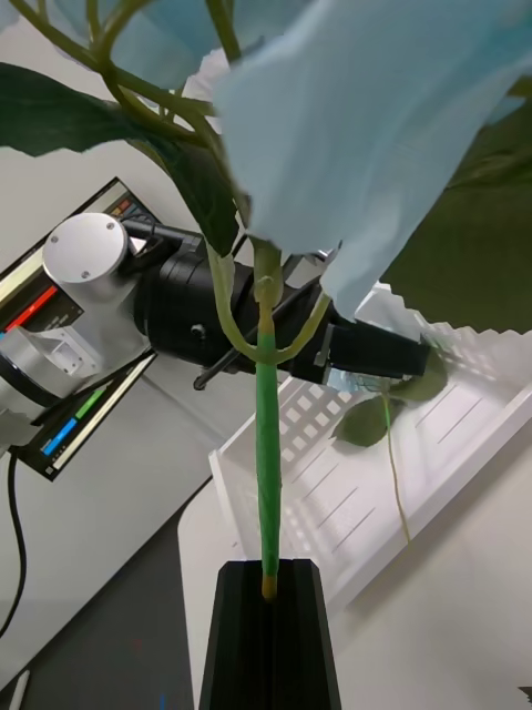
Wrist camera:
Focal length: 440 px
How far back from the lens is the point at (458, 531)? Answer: 41.9 centimeters
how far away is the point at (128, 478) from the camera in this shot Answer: 221.3 centimeters
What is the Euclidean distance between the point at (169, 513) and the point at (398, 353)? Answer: 227.0 centimeters
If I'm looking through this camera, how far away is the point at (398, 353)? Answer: 33.1 centimeters
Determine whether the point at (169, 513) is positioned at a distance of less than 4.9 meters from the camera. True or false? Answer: true
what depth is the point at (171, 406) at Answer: 216.6 centimeters
